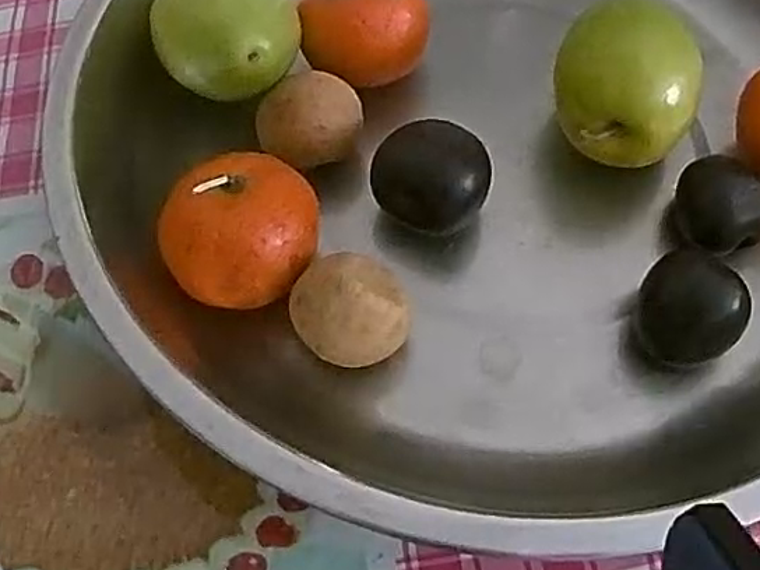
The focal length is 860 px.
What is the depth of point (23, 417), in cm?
19.3
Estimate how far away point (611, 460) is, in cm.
17.8
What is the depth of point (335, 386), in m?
0.191
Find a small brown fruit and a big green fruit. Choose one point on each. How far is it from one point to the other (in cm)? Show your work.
Small brown fruit: at (308, 118), depth ≈ 20.9 cm
Big green fruit: at (625, 73), depth ≈ 19.4 cm
Offset in the image plane ≈ 7.7 cm
Depth offset = 20.9 - 19.4 = 1.5 cm
Total distance = √(offset in the image plane² + depth offset²) = √(7.7² + 1.5²) = 7.8 cm
